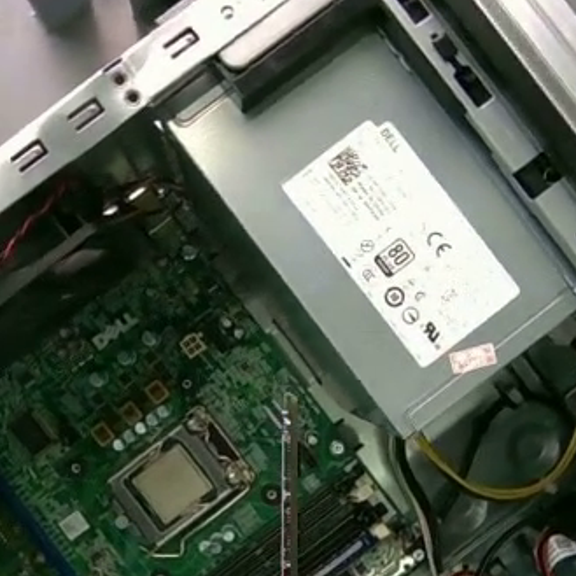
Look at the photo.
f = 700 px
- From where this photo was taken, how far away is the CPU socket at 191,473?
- around 36.7 centimetres
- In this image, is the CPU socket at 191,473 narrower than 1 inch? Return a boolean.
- false
